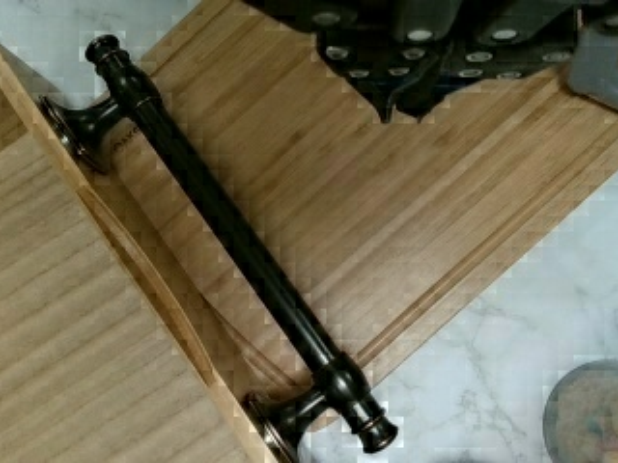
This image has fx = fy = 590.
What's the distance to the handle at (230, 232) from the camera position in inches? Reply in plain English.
Around 14.3 inches.
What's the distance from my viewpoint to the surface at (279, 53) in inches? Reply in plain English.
Around 17.5 inches.
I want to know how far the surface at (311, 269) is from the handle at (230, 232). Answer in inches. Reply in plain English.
About 3.3 inches, straight-line.
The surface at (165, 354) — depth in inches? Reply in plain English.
It's about 16.4 inches away.
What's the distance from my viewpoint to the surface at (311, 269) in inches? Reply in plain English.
16.7 inches from the camera.
